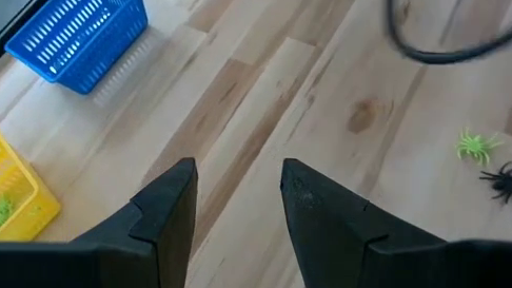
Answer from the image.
**To center the tiny black spider seen at (506, 180) on the gripper's axis, what sideways and vertical motion is required (millimetres)? No need to be exact.**
Right 213 mm, then down 78 mm.

**If the end effector should aim straight at the blue basket seen at (77, 35), what in-plane move is needed (millimetres)? No need to be exact.**
Left 196 mm, then up 1 mm.

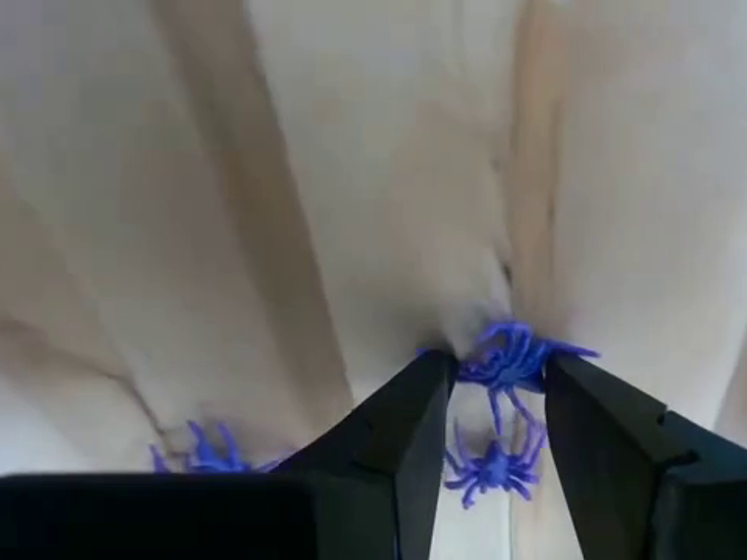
**To center the purple spider trinket seen at (207, 461) on the gripper's axis, what sideways and vertical motion is required (millimetres)? No need to be exact.**
Left 70 mm, then down 29 mm.

